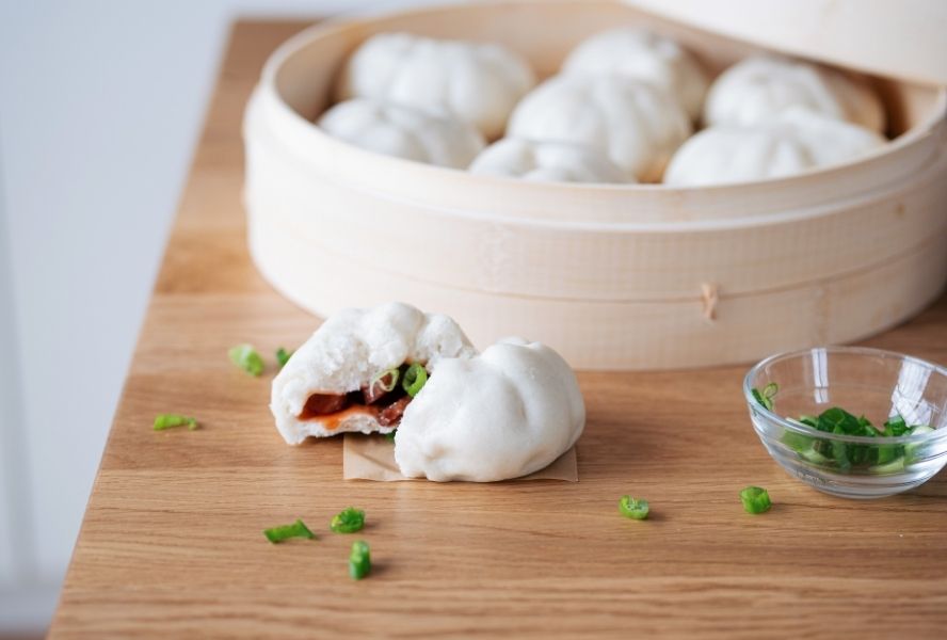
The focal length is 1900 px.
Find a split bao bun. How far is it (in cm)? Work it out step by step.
Location: (447, 410)
Edges: (283, 369), (583, 422)
Size in pixels = sqrt((583 - 283)**2 + (422 - 369)**2) = 305 px
Real size ~ 10.5 cm
Depth = focal length * real size / size in pixels = 1900 * 10.5 / 305 = 65.4 cm
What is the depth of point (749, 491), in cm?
64.5
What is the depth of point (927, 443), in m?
0.628
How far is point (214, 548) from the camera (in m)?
0.620
